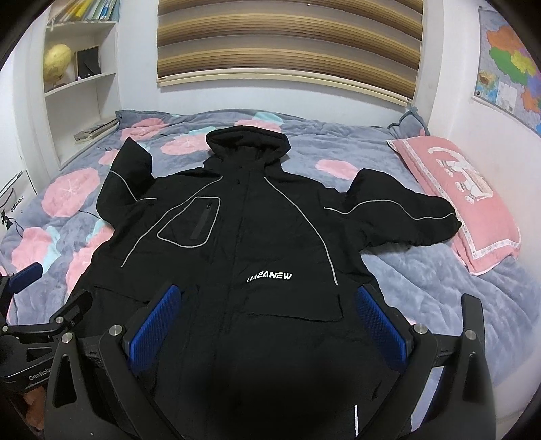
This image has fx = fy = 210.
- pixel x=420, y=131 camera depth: 72 cm
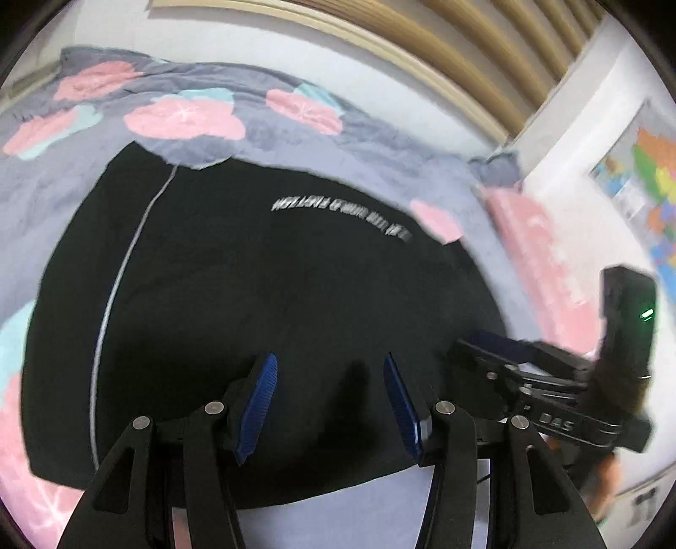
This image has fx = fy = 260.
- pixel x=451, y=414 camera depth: 7 cm
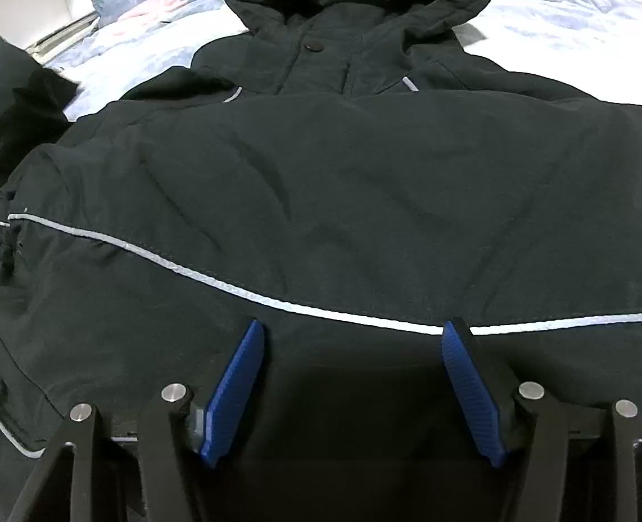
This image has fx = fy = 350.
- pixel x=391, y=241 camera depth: 13 cm
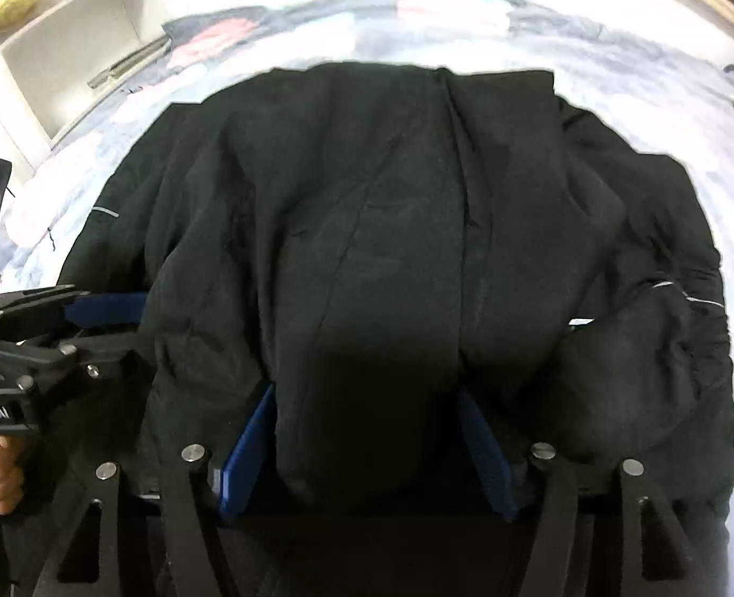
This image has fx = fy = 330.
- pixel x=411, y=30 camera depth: 39 cm
